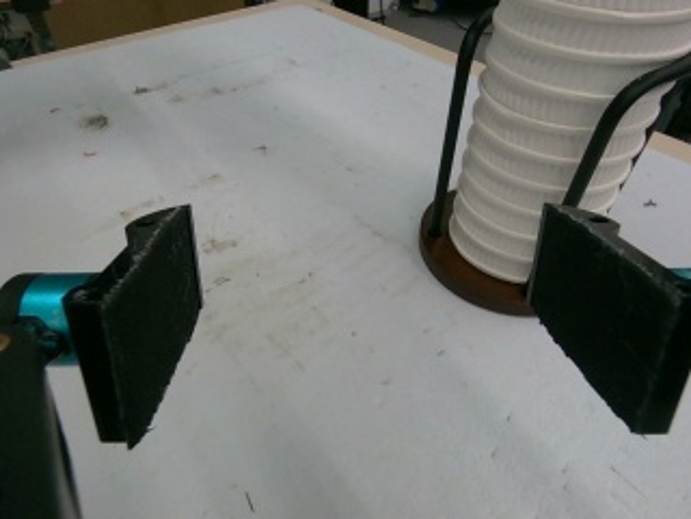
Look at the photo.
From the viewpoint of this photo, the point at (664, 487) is 0.19 m away.
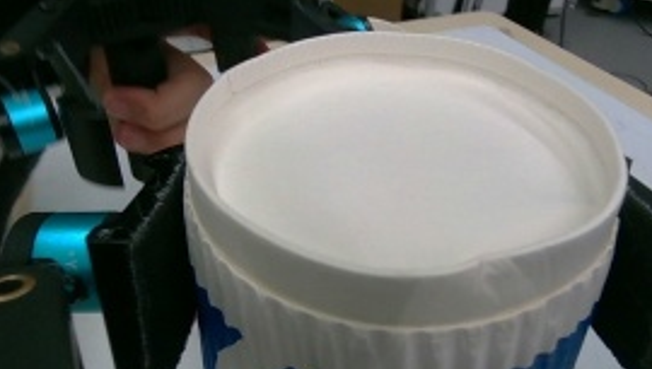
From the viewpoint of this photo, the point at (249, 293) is 0.07 m away.
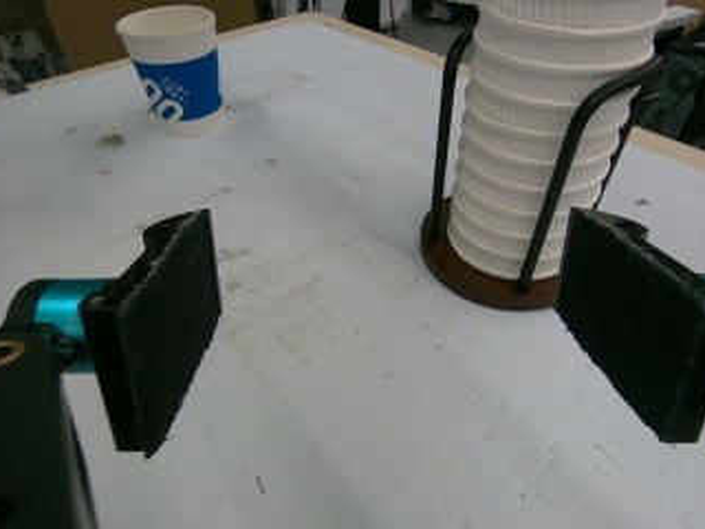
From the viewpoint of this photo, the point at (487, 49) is 0.21 m away.
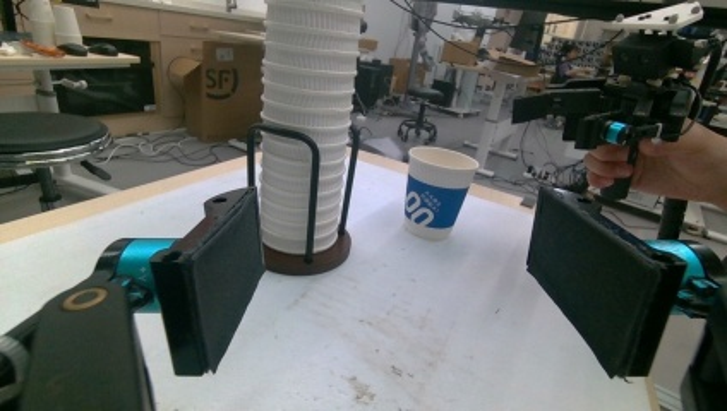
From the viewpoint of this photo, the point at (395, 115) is 4.18 m away.
